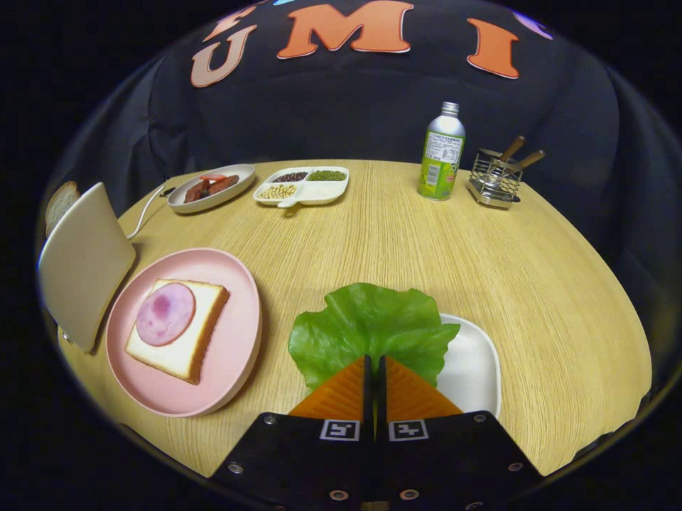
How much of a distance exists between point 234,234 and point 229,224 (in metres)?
0.038

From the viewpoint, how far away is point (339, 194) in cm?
35.7

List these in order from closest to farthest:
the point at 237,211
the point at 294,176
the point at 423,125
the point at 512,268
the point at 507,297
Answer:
the point at 507,297
the point at 512,268
the point at 237,211
the point at 294,176
the point at 423,125

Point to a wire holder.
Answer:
(494,181)

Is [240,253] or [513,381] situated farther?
[240,253]

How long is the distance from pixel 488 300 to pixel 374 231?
17.4cm

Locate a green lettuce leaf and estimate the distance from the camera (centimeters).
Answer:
(370, 330), 14.6 centimeters

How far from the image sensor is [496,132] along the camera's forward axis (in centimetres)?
46.3

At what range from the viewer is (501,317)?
0.586 ft

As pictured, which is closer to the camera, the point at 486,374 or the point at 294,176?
the point at 486,374

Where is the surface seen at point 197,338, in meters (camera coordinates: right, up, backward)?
(-0.127, -0.077, -0.160)

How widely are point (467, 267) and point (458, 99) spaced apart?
56.1cm

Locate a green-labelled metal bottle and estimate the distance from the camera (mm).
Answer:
(442, 152), 307 mm

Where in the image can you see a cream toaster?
(82, 262)

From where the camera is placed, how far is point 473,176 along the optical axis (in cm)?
40.0

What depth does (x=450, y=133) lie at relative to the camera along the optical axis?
0.282 metres

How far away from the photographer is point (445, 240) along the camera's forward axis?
0.282 metres

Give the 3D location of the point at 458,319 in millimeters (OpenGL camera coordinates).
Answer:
(95, -60, -167)

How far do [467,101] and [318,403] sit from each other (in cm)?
73.7

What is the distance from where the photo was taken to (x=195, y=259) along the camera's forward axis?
0.228 meters

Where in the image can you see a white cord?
(143, 213)

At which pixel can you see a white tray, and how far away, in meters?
(473,362), 0.144 meters

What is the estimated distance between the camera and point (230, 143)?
2.155 ft
